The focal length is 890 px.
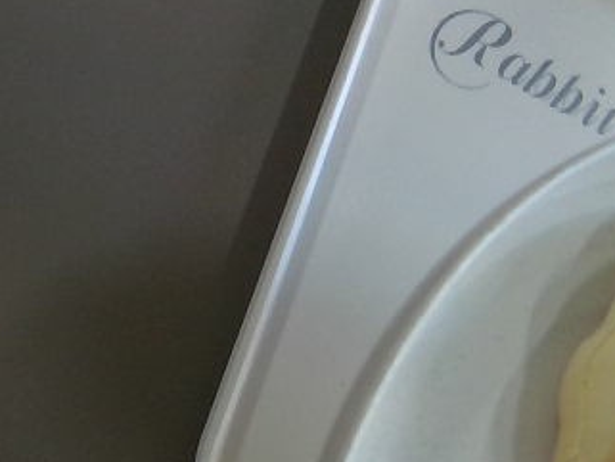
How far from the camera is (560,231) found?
7.45 inches

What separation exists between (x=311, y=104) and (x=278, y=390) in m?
0.085

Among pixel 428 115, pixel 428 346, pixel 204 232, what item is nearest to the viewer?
pixel 428 346

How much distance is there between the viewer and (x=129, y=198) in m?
0.242

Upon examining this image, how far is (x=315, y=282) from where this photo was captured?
0.261 meters

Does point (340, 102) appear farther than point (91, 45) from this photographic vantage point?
Yes

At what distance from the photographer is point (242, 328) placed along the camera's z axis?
0.823 feet

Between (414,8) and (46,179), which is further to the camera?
(414,8)

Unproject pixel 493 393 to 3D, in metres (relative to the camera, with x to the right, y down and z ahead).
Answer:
(0.037, 0.033, 0.185)

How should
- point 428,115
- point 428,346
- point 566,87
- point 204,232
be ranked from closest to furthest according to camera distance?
1. point 428,346
2. point 204,232
3. point 428,115
4. point 566,87

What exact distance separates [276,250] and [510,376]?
8.9cm

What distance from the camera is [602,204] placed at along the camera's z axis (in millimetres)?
193

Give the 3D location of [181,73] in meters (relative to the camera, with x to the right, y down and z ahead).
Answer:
(-0.036, -0.045, 0.252)

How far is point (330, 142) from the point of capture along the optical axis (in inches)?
10.43

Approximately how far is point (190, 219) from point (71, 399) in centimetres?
5.9

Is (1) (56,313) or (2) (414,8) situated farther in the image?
(2) (414,8)

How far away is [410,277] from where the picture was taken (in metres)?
0.274

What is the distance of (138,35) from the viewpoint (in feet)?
0.810

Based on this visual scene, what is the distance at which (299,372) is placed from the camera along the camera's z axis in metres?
0.258

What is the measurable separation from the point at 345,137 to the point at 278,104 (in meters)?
0.022

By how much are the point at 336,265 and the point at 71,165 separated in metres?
0.082

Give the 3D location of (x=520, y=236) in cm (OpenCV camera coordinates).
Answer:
(4.2, 0.1, 18.4)

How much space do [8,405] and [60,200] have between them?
55 mm
